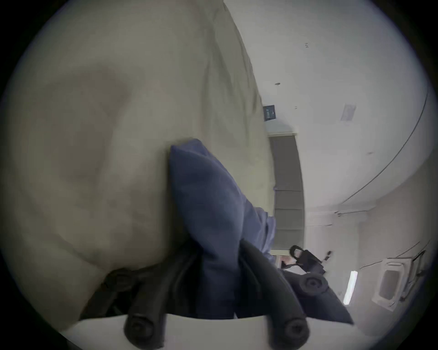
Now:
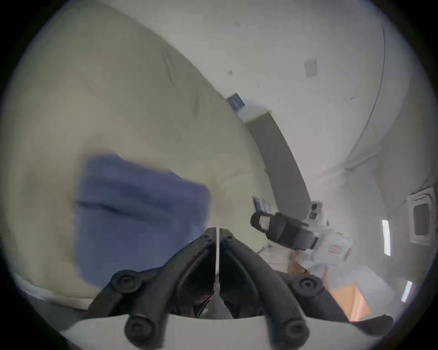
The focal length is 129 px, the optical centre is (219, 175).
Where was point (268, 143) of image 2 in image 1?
[283, 164]
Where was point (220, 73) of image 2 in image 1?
[270, 80]
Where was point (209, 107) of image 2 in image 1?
[257, 107]
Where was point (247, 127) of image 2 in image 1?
[270, 141]
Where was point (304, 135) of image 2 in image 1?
[313, 168]
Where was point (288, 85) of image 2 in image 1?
[322, 119]
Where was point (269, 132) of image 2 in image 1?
[288, 154]
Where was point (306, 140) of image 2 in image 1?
[313, 174]
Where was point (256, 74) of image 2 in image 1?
[300, 96]
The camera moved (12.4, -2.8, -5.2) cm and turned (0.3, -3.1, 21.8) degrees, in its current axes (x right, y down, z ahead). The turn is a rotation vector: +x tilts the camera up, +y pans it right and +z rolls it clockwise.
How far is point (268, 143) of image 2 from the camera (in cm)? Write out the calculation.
Match in image 1: (283, 164)
Lens distortion: too large to triangulate
Estimated depth ≈ 113.8 cm
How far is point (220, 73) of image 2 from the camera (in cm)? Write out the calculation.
Match in image 1: (270, 80)
Lens distortion: too large to triangulate
Estimated depth ≈ 85.0 cm
